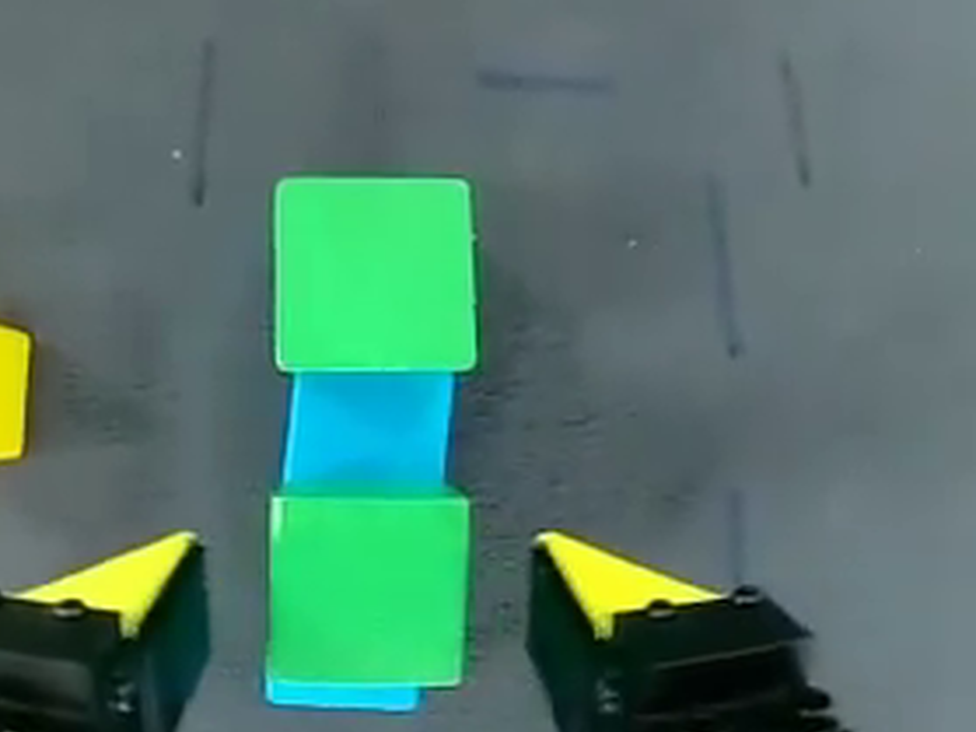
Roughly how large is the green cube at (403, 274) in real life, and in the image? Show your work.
Physical size ~ 3.0 cm
Edge pixels: (278, 274), (474, 274)
Size in pixels = 474 - 278 = 196 px
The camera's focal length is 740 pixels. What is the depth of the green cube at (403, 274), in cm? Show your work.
Depth = focal length * physical size / size in pixels = 740 * 3.0 / 196 = 11.3 cm
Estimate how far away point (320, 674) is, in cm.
10.0
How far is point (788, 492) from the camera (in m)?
0.166
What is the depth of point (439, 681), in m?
0.101
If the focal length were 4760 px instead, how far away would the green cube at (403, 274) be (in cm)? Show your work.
Depth = focal length * physical size / size in pixels = 4760 * 3.0 / 196 = 72.9 cm
